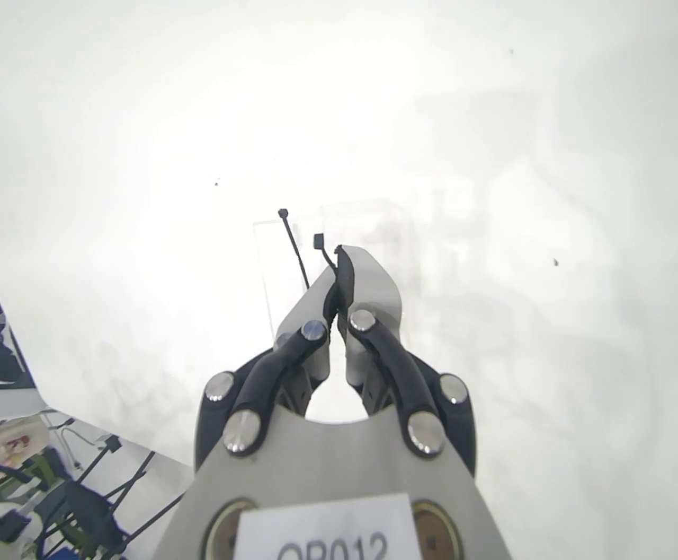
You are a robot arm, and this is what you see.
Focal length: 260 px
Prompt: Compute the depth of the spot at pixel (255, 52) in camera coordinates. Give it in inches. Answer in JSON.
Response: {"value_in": 6.3}

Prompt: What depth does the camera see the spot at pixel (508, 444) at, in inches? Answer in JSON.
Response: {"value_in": 6.4}

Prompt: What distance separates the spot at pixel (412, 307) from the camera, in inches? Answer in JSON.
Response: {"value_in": 6.6}

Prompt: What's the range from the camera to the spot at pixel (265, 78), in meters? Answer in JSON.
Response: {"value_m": 0.161}

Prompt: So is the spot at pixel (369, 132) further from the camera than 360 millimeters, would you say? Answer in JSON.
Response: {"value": false}

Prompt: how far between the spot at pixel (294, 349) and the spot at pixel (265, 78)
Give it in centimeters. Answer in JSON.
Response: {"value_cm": 18.0}

